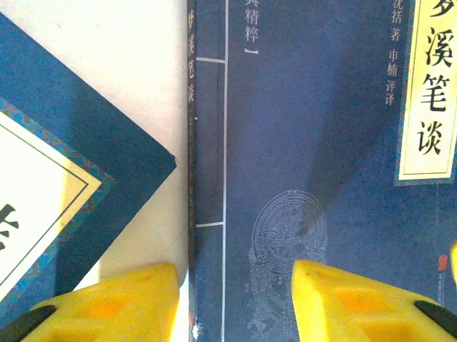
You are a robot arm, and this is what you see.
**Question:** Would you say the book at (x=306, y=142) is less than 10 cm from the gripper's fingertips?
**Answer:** Yep

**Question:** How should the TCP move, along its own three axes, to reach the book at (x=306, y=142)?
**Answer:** Right by 2.6 cm; up by 3.8 cm; forward by 2.5 cm

